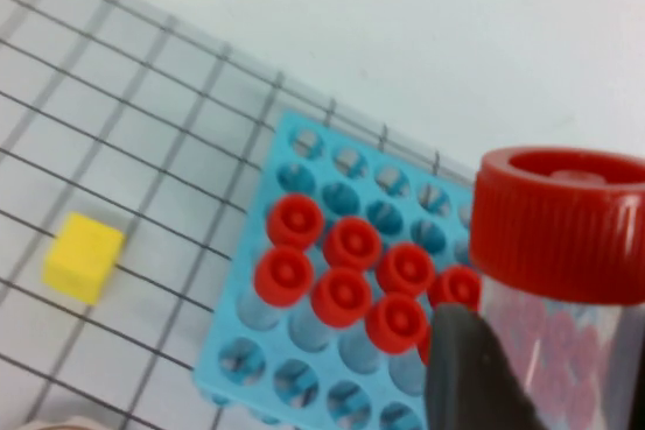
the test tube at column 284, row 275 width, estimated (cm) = 2.5
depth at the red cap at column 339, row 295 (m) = 0.376
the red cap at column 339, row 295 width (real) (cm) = 3.1
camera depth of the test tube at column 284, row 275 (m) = 0.371
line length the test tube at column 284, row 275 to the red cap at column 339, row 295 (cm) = 3.2
